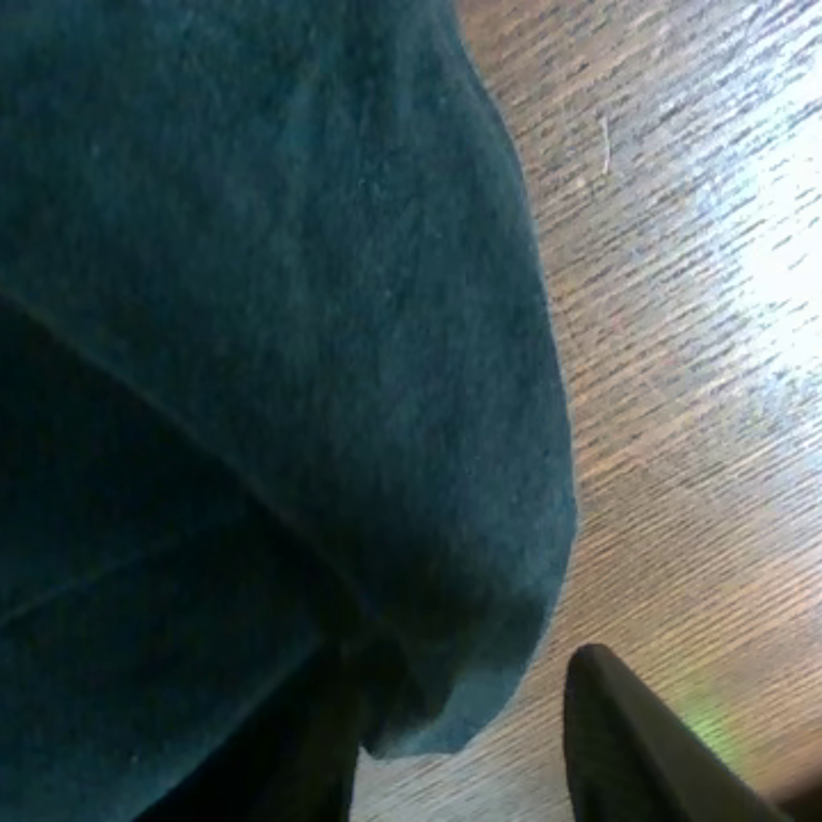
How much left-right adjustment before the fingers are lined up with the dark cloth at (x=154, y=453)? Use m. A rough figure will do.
0.04 left
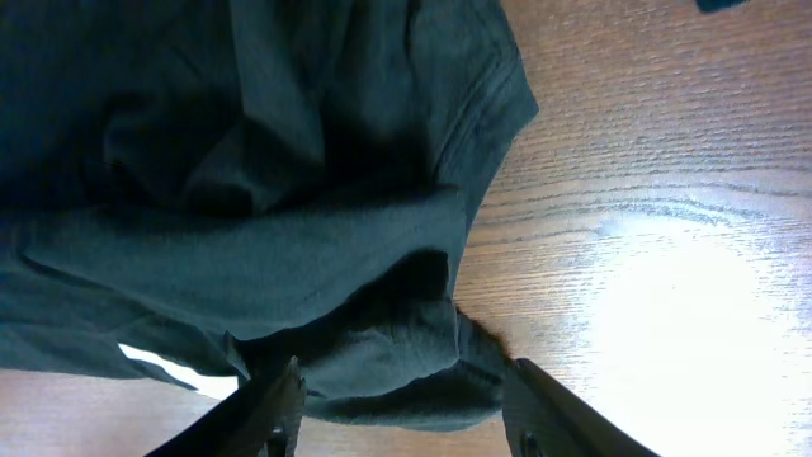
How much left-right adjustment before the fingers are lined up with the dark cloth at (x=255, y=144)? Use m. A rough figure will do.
0.06 left
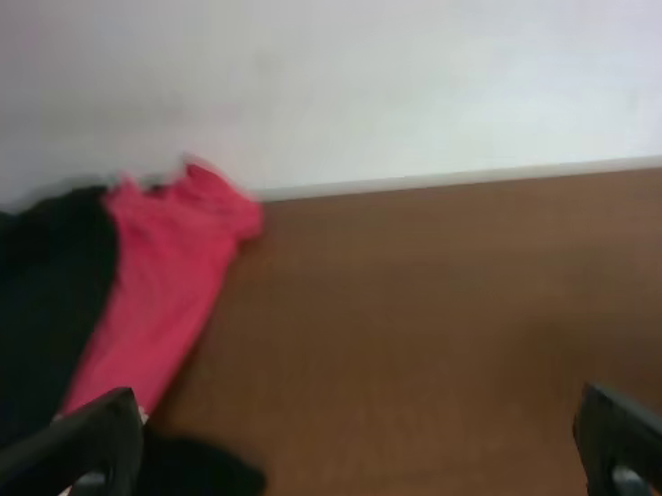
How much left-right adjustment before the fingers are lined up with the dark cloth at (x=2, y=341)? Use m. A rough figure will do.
0.32 left
